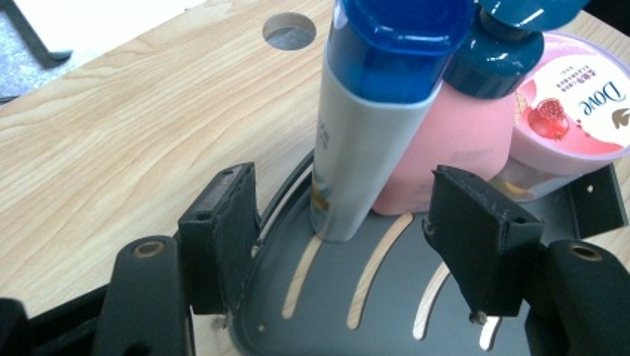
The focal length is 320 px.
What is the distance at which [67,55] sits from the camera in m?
1.038

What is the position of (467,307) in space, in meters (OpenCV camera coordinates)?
(0.097, 0.082, 0.204)

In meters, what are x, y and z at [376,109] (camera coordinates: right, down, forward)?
(0.019, -0.021, 0.098)

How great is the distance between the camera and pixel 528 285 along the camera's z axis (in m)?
0.074

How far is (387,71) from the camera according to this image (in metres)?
0.086

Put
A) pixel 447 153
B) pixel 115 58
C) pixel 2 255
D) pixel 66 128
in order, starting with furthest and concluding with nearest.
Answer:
pixel 115 58 → pixel 66 128 → pixel 2 255 → pixel 447 153

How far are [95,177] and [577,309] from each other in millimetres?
271

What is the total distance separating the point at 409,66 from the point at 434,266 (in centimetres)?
16.7

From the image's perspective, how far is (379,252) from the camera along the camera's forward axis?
0.710 ft

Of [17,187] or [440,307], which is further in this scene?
[17,187]

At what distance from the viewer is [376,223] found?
225 mm

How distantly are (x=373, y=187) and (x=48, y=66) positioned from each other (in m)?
1.287

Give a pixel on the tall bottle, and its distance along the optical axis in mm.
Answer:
(364, 126), 107 mm

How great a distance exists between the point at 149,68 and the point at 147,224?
0.463 feet

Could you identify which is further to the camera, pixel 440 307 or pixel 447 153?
pixel 440 307

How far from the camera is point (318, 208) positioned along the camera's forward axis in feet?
0.605

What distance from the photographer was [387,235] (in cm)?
22.2

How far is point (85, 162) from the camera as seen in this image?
0.776ft
